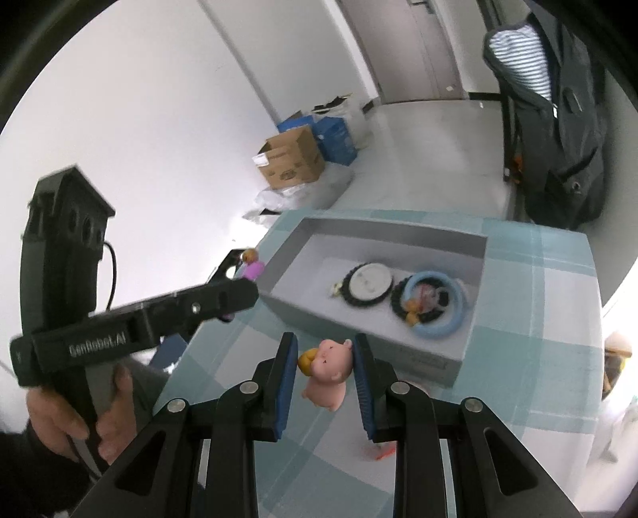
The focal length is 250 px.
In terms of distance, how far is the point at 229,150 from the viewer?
0.989 metres

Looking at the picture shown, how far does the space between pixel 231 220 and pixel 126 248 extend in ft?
1.712

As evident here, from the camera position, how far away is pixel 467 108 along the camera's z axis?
137.9 cm

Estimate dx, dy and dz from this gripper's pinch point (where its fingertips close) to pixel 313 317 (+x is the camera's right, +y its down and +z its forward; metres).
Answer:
(-0.010, -0.007, 0.047)

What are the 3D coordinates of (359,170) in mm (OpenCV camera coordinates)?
(182, -583, 1254)

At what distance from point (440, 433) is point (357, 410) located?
0.400 feet

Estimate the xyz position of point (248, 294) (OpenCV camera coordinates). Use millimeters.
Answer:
(-44, 10, 136)

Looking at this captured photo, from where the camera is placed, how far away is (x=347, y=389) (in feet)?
0.613

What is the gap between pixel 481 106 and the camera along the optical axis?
134.5cm

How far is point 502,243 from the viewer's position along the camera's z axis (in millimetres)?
205

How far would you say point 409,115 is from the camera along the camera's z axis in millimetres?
1577

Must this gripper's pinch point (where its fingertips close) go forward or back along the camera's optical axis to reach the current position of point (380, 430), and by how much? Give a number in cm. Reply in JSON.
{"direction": "back", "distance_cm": 6.6}

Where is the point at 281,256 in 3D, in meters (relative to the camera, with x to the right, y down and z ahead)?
(-0.043, -0.021, 0.240)

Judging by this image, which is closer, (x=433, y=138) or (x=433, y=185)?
(x=433, y=185)

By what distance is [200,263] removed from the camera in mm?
1010

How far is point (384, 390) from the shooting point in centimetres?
7.9

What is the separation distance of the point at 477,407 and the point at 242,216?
1.207 metres

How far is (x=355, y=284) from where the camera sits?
0.778ft

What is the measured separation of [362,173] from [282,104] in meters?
0.660

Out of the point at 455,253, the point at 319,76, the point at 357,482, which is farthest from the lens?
the point at 319,76

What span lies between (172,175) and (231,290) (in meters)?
0.998

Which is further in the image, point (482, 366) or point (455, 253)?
point (455, 253)

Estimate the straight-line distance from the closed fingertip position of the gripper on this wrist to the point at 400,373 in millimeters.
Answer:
85

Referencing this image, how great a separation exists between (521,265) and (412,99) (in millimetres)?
2435

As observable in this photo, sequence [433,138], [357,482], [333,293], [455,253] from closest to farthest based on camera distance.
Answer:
[357,482], [455,253], [333,293], [433,138]

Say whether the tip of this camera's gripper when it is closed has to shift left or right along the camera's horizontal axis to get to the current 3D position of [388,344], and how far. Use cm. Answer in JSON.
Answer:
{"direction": "right", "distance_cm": 3.7}

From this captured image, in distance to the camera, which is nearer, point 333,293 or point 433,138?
point 333,293
